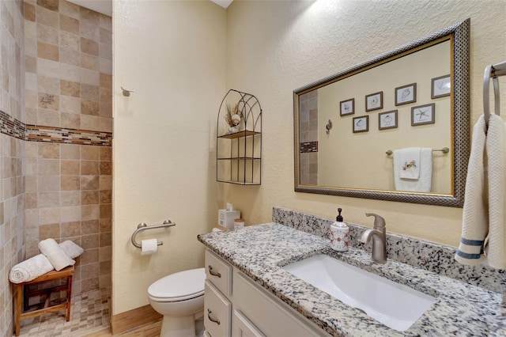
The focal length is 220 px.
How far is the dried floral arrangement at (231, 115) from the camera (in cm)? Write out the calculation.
Endpoints: (234, 104), (234, 126)
Actual size ~ 17.9 cm
Size in pixels = 126 - 104 = 22 px
Depth = focal length * actual size / size in pixels = 220 * 17.9 / 22 = 179.0 cm
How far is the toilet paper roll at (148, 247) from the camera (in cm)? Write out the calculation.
Endpoints: (141, 246), (157, 246)
Actual size ~ 12.2 cm
Size in pixels = 157 - 141 = 16 px
Depth = focal length * actual size / size in pixels = 220 * 12.2 / 16 = 167.8 cm
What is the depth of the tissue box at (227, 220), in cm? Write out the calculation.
Endpoints: (217, 217), (240, 217)
Actual size ~ 18.4 cm
Size in pixels = 240 - 217 = 23 px
Depth = focal length * actual size / size in pixels = 220 * 18.4 / 23 = 176.0 cm
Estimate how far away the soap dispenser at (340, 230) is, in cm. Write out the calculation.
Endpoints: (339, 207), (339, 252)
Actual size ~ 19.2 cm
Size in pixels = 252 - 207 = 45 px
Depth = focal length * actual size / size in pixels = 220 * 19.2 / 45 = 93.9 cm
